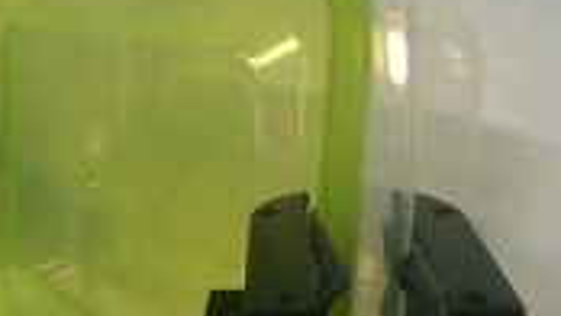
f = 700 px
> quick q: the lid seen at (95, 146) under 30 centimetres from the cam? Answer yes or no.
yes
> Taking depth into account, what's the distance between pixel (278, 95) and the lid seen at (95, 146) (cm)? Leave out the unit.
7.1
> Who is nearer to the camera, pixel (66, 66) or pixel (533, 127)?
pixel (533, 127)
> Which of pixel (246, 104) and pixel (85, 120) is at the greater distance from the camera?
pixel (85, 120)
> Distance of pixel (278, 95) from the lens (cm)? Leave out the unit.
13.2
